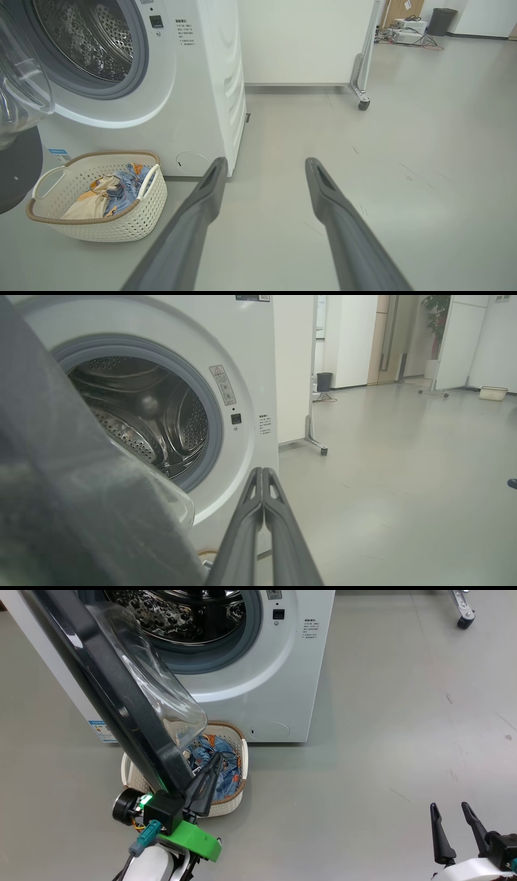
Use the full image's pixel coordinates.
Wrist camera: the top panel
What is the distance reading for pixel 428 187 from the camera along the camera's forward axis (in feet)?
2.04

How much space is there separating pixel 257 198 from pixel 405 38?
2412 millimetres

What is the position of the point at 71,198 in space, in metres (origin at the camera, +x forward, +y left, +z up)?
(0.541, 0.520, -0.109)

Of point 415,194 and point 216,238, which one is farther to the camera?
point 415,194

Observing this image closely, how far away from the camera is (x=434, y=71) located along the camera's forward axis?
1398 mm

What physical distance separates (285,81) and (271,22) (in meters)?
0.29

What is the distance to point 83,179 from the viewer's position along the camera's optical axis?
57.7cm

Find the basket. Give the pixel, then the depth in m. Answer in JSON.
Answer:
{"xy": [101, 229], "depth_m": 0.440}

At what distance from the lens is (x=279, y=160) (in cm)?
75.0

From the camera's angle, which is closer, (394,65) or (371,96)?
(371,96)

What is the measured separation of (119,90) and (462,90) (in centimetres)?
174.5

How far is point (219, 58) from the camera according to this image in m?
0.49

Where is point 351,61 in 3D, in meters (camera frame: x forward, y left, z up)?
(1.001, -0.477, 0.498)

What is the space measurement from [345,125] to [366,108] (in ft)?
0.66

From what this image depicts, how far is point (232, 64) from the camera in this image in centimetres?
65.4

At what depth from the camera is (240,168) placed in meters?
0.73

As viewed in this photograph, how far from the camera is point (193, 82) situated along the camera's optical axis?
1.442 ft

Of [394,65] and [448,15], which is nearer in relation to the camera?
[394,65]
